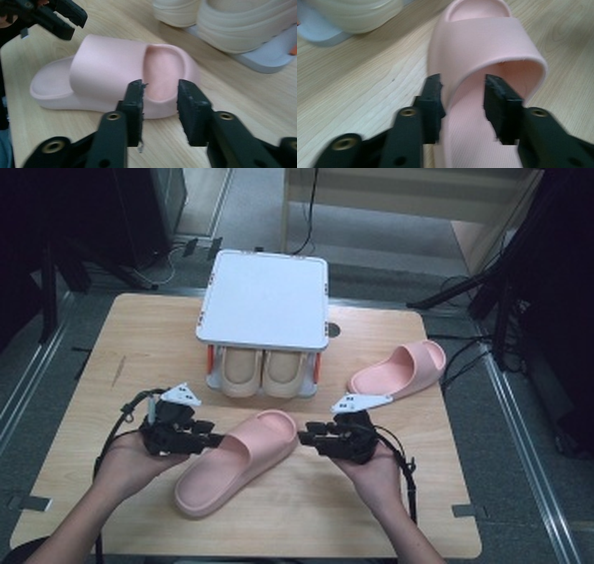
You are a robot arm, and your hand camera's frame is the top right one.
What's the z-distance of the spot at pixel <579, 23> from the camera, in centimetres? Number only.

27.9

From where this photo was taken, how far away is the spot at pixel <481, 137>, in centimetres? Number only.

17.4

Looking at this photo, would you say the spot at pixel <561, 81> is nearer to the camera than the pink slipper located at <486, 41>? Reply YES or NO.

NO.

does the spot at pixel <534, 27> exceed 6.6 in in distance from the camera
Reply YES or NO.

YES.

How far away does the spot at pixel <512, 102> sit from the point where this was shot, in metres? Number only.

0.076

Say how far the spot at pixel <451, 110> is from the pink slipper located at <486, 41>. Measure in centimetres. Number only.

8.4

